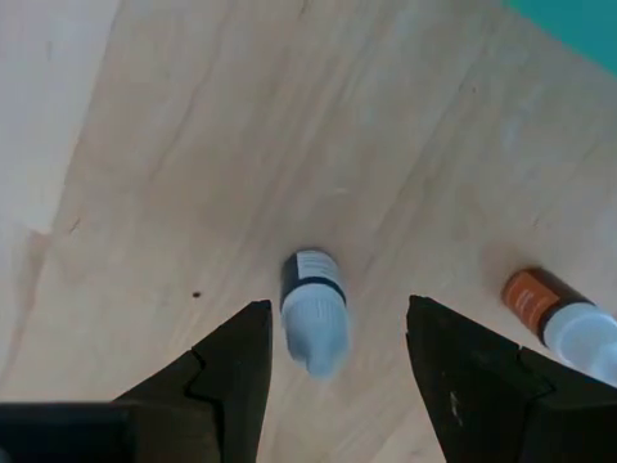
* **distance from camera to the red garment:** not in view
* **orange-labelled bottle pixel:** (x=564, y=326)
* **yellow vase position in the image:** not in the image
